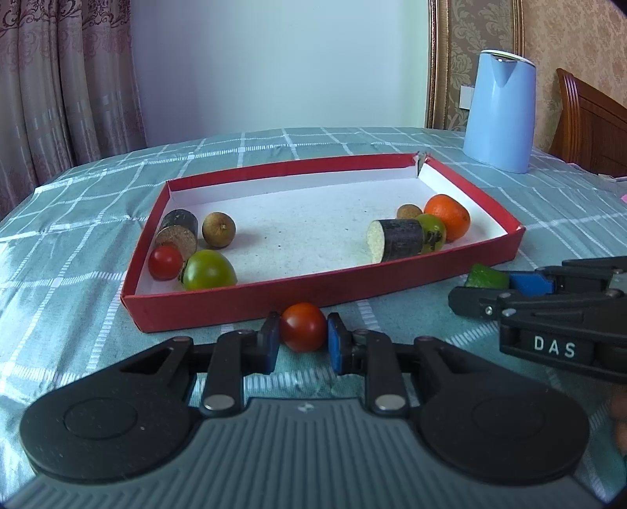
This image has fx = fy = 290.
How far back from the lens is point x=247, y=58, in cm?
about 95.7 centimeters
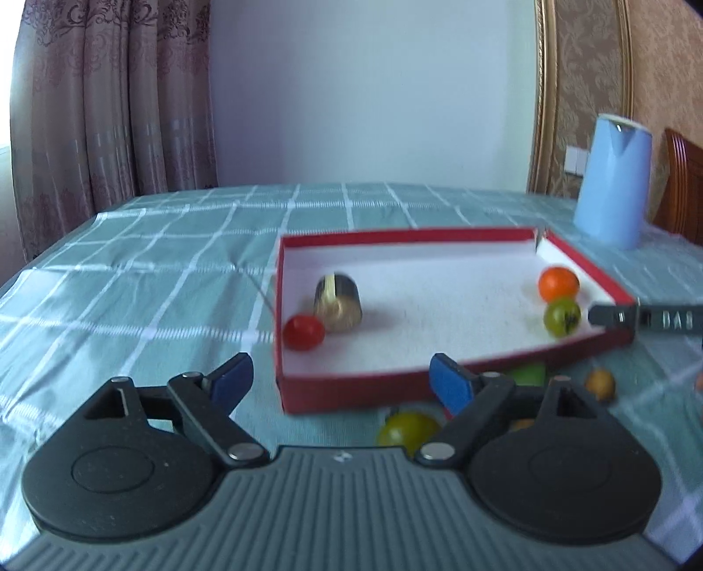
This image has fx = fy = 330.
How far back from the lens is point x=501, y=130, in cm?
about 97.6 centimeters
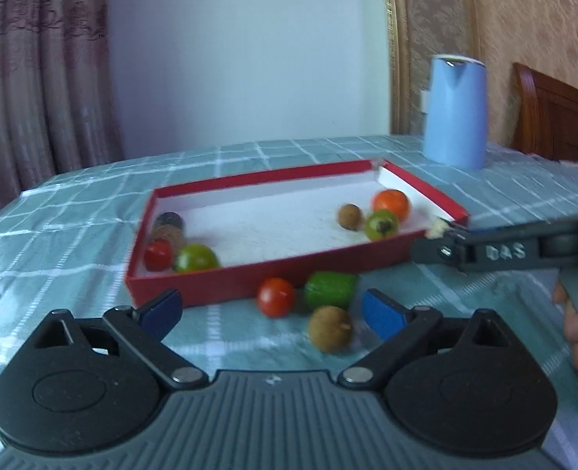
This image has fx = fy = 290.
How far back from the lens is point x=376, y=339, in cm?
about 17.2 centimeters
